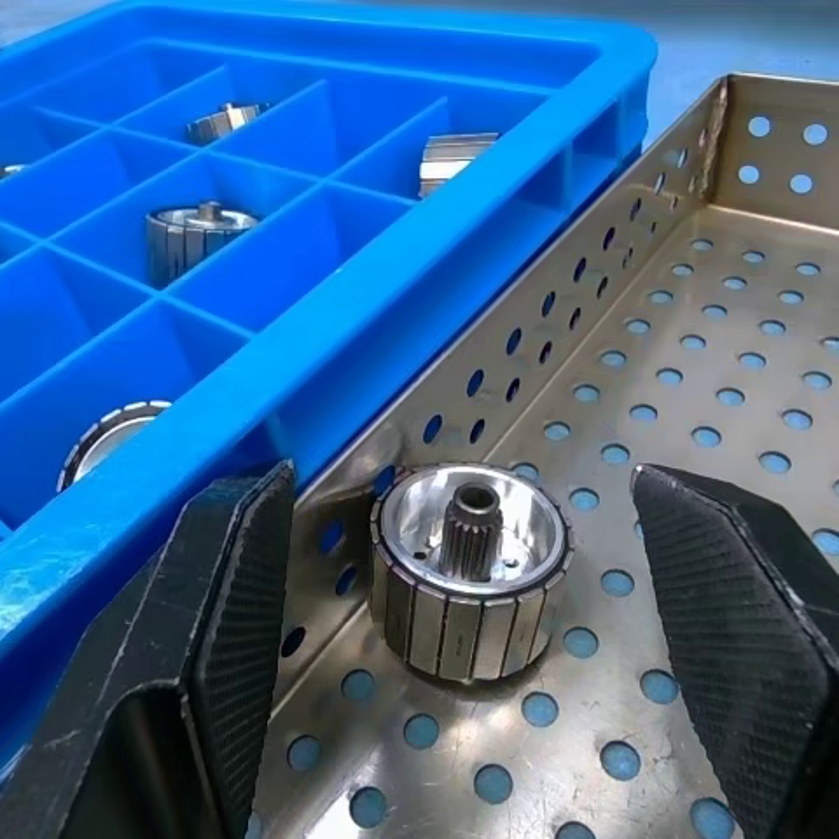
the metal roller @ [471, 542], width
0.031 meters.
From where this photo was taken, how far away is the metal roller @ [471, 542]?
0.115 meters.
